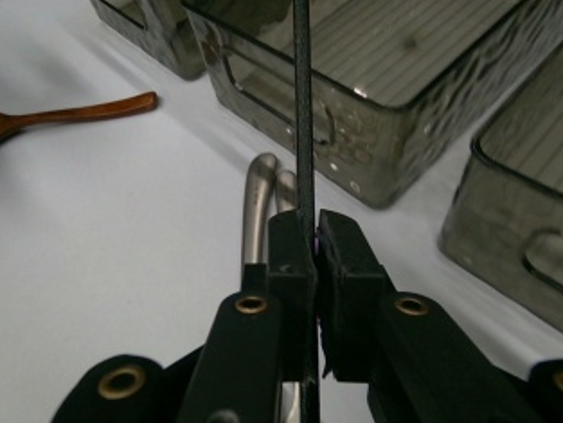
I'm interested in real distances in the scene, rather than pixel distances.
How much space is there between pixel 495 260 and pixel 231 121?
0.182m

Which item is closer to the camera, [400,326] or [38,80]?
[400,326]

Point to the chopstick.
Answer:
(303, 105)

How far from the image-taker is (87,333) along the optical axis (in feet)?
0.667

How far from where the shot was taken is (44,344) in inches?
8.01

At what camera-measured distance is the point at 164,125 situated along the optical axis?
0.279 m

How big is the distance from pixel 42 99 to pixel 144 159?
0.131 meters

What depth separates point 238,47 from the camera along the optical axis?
0.204 m

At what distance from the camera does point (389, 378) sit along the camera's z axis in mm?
67

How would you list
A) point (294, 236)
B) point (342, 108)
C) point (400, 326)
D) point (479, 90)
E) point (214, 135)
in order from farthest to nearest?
1. point (214, 135)
2. point (479, 90)
3. point (342, 108)
4. point (294, 236)
5. point (400, 326)

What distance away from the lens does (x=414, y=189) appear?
22.2 cm

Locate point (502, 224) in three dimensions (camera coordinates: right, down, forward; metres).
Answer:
(0.086, 0.005, 0.153)

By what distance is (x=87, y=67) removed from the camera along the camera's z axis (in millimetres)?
332

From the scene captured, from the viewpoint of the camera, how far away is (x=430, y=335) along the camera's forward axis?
0.203ft

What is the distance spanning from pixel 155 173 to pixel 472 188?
18.8cm

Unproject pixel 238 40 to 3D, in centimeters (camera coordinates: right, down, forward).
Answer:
(-2.2, -8.7, 19.8)

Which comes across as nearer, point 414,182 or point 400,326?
point 400,326

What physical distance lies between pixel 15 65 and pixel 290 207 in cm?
30.9
